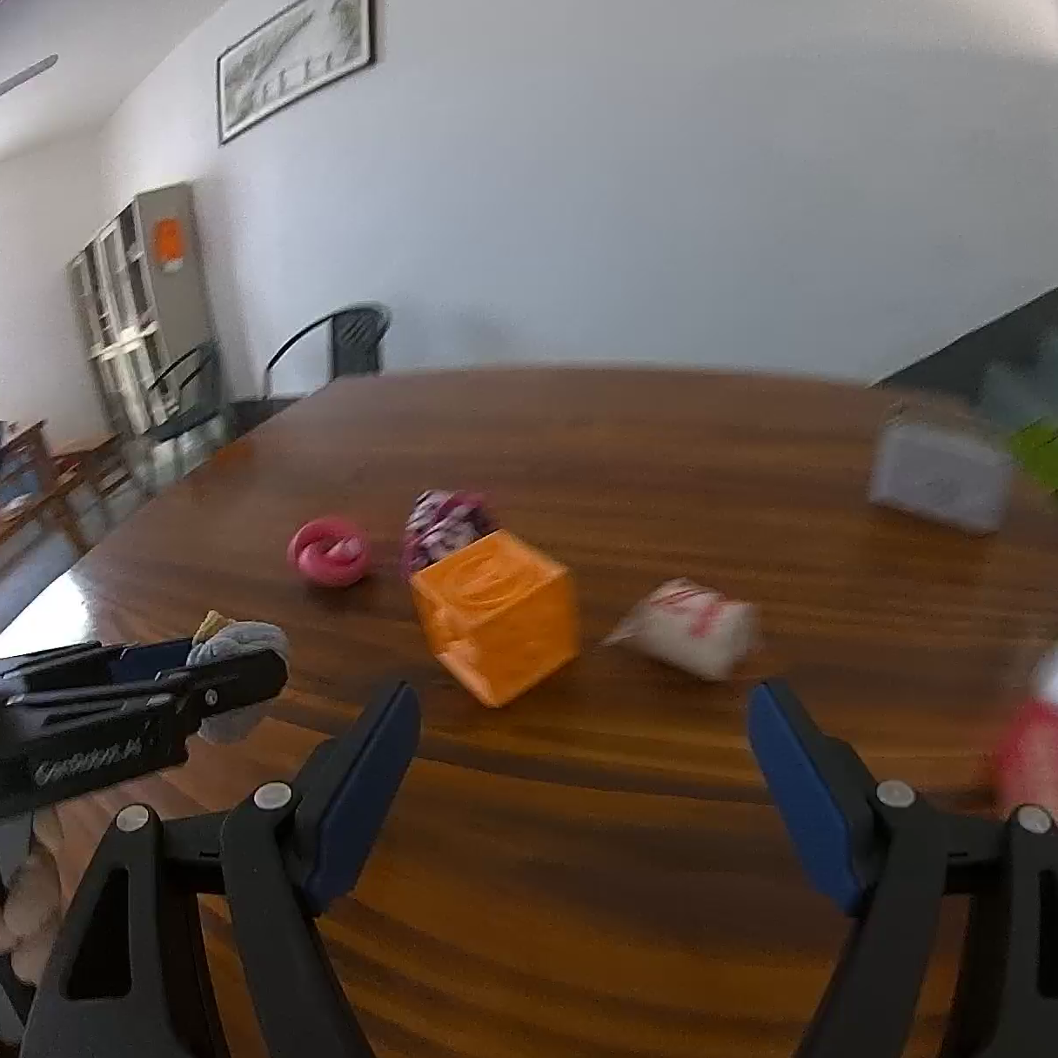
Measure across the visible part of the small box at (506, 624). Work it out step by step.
Physical size ≈ 7.4 cm
Endpoints: (466, 547), (537, 682)
Apparent size = √((537 − 466)² + (682 − 547)²) = 153 px
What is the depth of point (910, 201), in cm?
118.0
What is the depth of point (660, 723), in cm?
22.7
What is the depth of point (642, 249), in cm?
161.9
